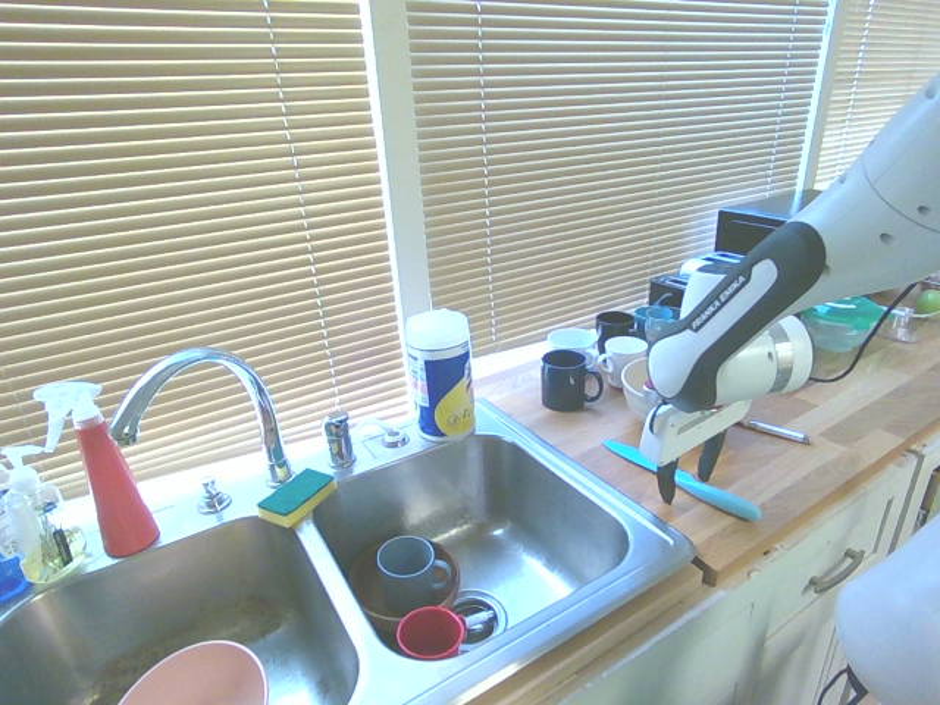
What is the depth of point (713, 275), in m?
0.684
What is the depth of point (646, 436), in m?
0.760
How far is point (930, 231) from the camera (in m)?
0.422
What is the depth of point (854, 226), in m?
0.454
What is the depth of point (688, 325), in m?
0.599
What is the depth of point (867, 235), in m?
0.448
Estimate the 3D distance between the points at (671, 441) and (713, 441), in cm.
13.0
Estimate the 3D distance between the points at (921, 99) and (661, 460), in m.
0.477
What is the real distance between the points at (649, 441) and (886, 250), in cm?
37.6
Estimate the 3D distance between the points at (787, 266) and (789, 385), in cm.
20.3
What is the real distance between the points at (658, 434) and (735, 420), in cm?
16.6
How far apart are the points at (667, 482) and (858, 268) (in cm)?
43.3
